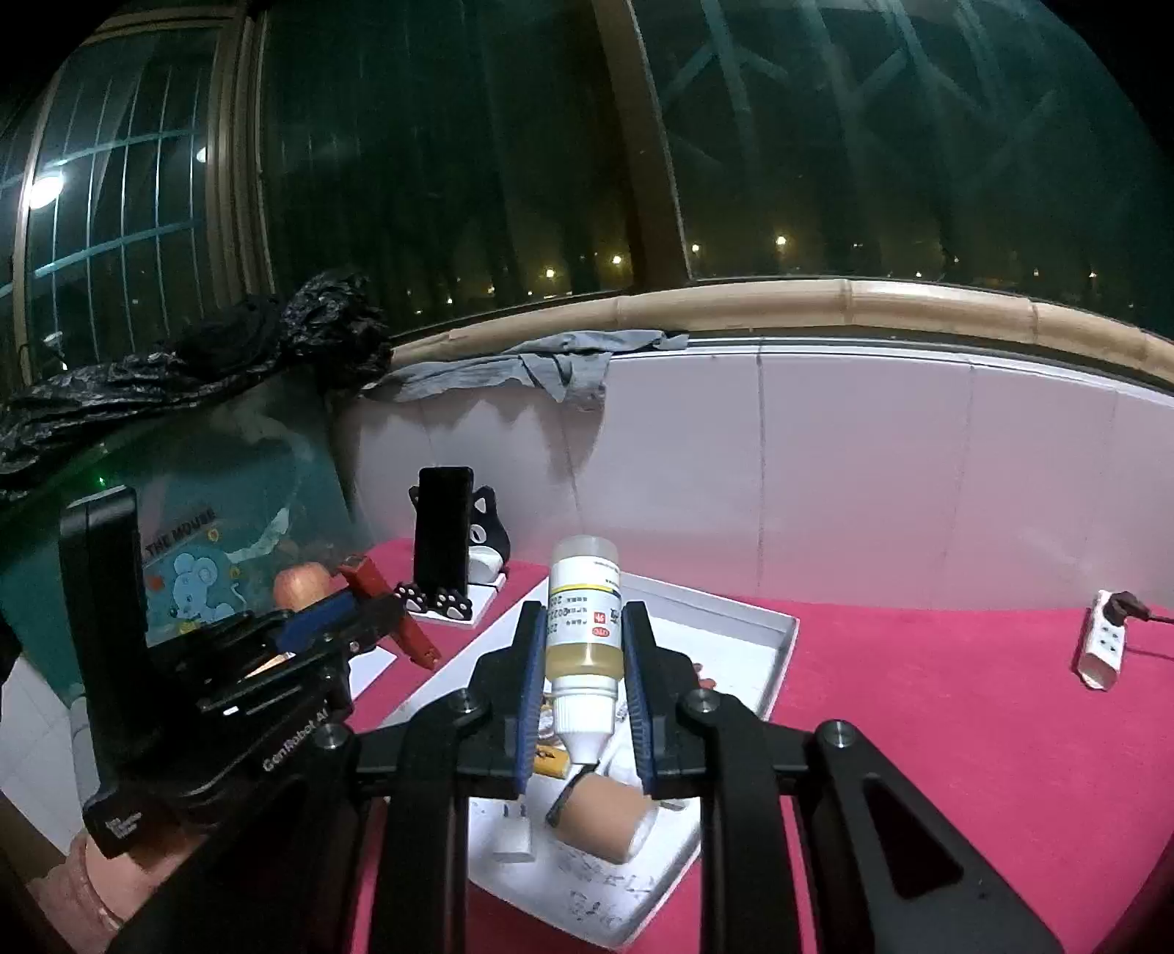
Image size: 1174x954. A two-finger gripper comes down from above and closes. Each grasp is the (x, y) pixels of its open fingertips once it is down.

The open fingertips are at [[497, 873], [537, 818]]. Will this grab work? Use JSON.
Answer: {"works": true}

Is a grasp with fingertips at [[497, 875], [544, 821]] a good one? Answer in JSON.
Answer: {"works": true}

